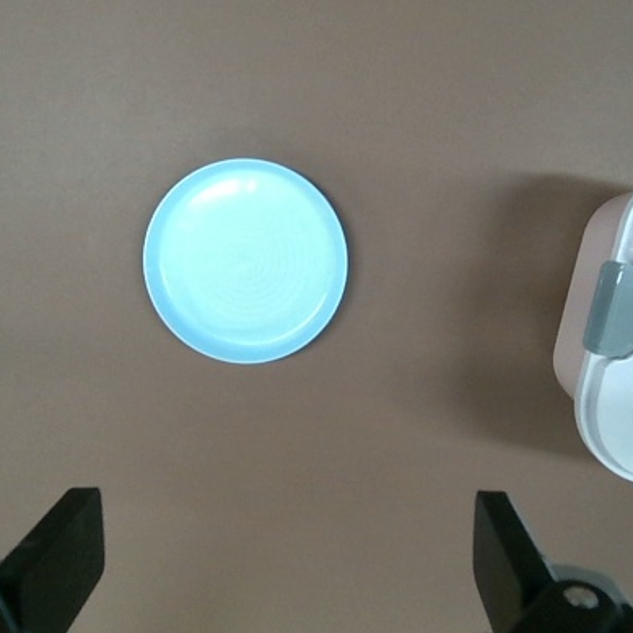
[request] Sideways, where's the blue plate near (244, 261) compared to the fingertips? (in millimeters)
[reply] Approximately 66 mm to the left.
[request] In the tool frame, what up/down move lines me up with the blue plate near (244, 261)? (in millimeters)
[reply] Go 49 mm up.
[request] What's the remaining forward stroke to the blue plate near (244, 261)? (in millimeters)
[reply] I'd say 421 mm.
